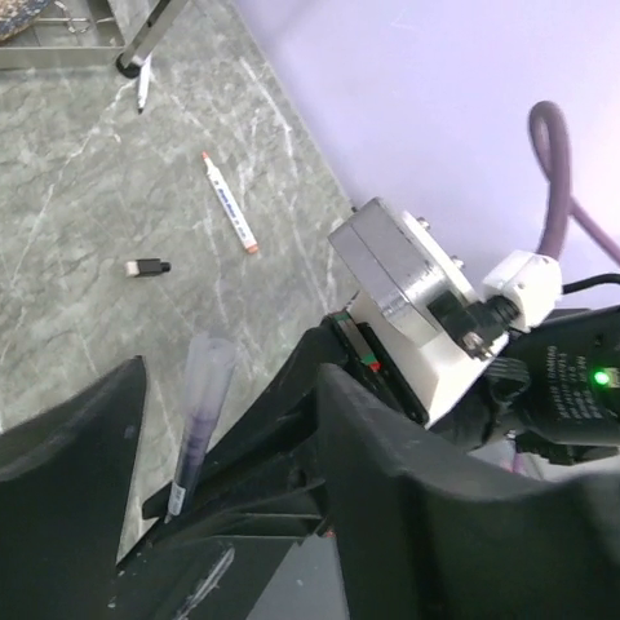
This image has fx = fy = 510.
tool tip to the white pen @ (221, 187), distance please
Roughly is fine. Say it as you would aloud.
Three hundred ninety-three millimetres
